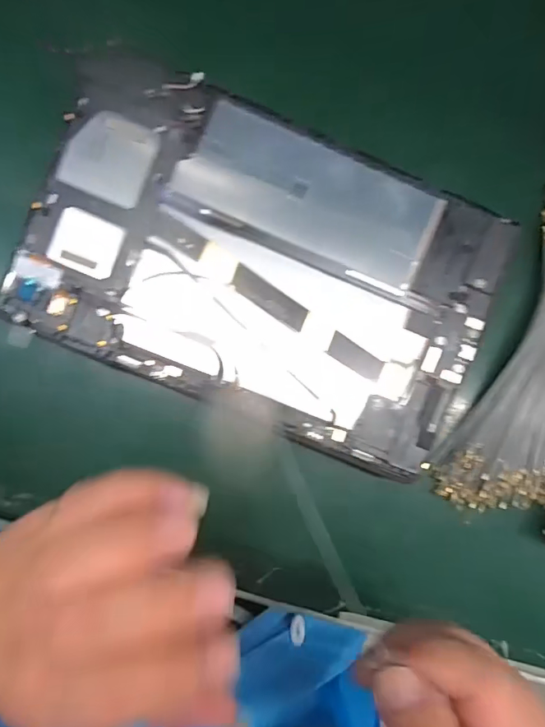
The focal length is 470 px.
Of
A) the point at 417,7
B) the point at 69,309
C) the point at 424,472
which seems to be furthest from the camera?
the point at 417,7

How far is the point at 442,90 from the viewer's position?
397 mm

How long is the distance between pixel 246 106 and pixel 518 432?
231 mm

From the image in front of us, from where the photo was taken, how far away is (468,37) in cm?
38.1

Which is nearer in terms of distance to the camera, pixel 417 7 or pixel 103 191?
pixel 103 191

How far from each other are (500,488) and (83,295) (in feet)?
0.840

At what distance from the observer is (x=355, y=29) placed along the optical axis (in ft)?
1.341

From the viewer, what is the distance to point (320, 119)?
43.3cm

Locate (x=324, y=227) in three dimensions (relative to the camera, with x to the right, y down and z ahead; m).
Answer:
(0.027, -0.070, 0.261)

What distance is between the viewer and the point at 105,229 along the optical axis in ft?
0.822

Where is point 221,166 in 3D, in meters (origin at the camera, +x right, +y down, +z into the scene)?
(-0.027, -0.100, 0.258)

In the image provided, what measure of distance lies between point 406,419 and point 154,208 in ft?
0.571

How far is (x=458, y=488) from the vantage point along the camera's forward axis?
27.9 centimetres

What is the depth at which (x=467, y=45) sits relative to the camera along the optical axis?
0.383 meters

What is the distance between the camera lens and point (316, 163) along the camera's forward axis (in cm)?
26.5

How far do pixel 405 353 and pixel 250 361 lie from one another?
0.084 meters

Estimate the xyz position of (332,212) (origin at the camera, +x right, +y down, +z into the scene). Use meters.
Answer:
(0.031, -0.078, 0.263)

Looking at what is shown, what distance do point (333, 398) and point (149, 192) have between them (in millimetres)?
144

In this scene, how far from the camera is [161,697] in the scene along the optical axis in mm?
115

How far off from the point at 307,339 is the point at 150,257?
0.093 m

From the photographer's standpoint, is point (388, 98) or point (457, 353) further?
point (388, 98)

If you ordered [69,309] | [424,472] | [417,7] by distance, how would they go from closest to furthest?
1. [69,309]
2. [424,472]
3. [417,7]

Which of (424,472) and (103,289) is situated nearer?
(103,289)
